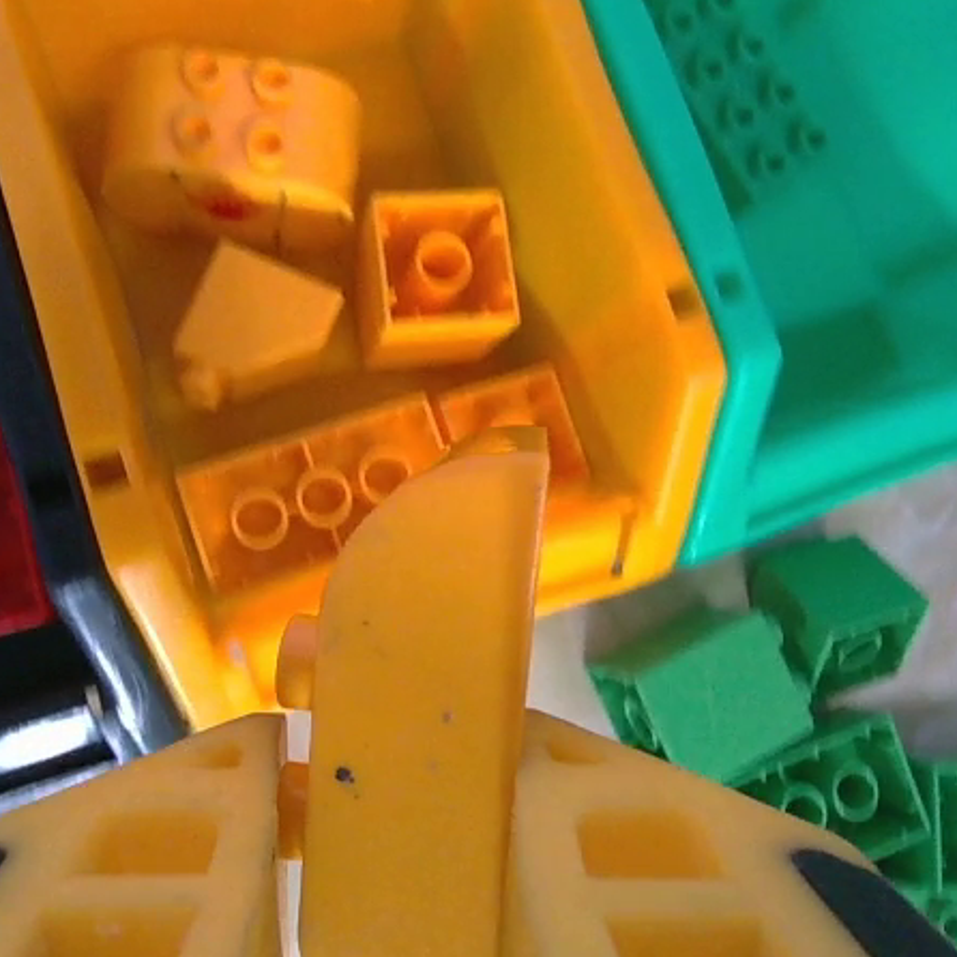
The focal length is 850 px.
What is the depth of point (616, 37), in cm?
17.2
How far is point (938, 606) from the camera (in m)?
0.253
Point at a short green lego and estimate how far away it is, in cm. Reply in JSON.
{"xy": [848, 614], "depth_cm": 21.6}
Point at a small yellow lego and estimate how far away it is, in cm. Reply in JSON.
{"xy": [230, 144], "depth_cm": 19.5}
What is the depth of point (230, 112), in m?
0.196
